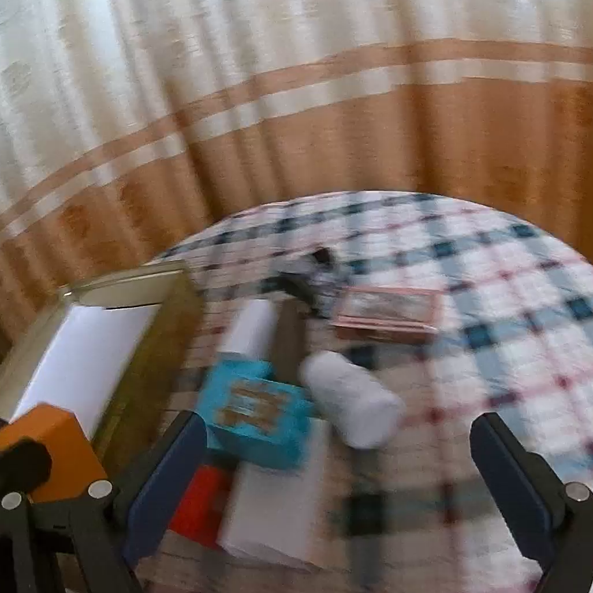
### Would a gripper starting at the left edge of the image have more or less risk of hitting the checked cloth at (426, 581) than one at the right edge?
less

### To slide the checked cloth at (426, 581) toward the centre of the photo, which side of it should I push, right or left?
right

